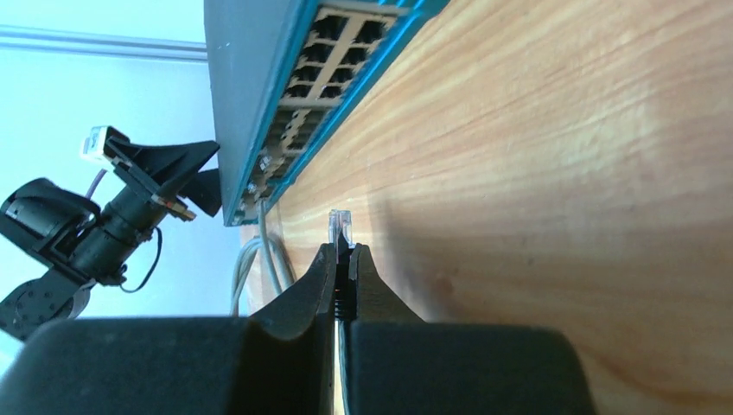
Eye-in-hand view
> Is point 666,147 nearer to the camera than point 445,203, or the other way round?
point 666,147
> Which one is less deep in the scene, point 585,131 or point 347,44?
point 585,131
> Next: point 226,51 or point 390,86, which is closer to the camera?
point 390,86
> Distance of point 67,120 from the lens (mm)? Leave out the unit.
694
